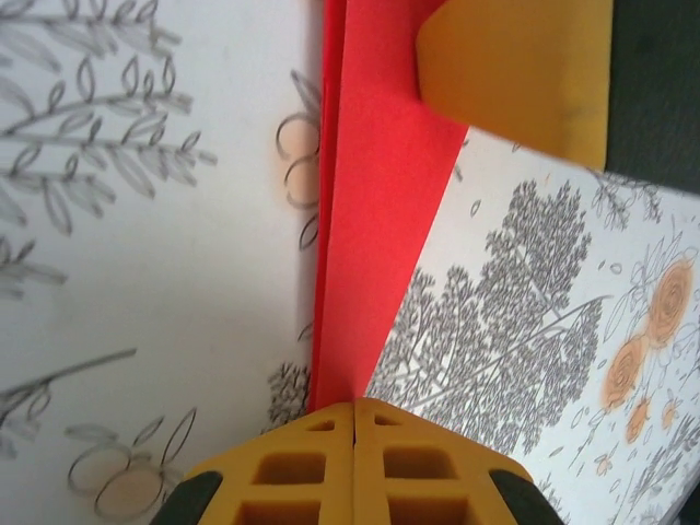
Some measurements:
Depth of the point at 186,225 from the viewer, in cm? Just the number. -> 6.8
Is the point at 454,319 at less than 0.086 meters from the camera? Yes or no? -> No
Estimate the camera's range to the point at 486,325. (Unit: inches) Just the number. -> 4.6
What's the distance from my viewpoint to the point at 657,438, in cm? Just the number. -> 21.4
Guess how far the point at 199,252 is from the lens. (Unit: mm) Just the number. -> 70
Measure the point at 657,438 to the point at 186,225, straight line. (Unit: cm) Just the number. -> 25.2
